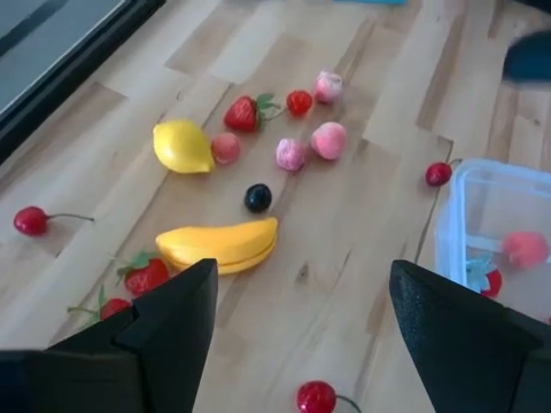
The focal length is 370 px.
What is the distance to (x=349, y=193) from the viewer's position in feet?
1.120

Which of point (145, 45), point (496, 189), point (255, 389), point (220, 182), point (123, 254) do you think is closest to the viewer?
point (255, 389)

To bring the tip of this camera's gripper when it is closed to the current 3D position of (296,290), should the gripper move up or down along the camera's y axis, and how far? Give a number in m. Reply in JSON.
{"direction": "down", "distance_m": 0.047}

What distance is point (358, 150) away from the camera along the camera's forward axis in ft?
1.194

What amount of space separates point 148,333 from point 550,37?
27.1 centimetres

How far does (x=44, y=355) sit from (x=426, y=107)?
1.389 ft

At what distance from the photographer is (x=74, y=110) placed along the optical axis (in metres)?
0.351

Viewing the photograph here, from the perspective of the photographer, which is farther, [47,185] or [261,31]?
[261,31]

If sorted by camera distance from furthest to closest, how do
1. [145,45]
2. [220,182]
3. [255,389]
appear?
[145,45]
[220,182]
[255,389]

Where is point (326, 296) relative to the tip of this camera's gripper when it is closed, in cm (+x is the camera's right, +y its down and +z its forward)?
(3.2, 5.2, 18.8)

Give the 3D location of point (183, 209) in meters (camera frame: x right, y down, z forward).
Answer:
(-0.079, 0.002, 0.318)

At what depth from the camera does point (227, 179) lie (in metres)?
0.335

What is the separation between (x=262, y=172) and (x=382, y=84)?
177 mm

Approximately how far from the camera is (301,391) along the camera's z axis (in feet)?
0.823

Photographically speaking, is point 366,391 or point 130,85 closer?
point 366,391

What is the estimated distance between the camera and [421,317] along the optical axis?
88 millimetres

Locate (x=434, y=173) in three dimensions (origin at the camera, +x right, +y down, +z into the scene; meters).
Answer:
(0.146, -0.030, 0.341)

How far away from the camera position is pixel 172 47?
1.315 ft

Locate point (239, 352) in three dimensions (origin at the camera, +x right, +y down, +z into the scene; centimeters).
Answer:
(-2.7, 10.8, 27.2)

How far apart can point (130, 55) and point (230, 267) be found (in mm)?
262

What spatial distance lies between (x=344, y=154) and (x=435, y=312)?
28.9 cm

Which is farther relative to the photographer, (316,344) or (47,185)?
(47,185)

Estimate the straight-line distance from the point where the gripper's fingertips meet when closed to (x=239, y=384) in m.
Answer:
0.190

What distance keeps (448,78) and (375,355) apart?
1.039 feet

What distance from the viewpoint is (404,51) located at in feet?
1.423

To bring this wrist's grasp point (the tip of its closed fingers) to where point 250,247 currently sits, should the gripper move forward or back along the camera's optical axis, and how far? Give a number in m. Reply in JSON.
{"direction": "forward", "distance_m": 0.171}

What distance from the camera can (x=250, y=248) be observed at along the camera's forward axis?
0.281 m
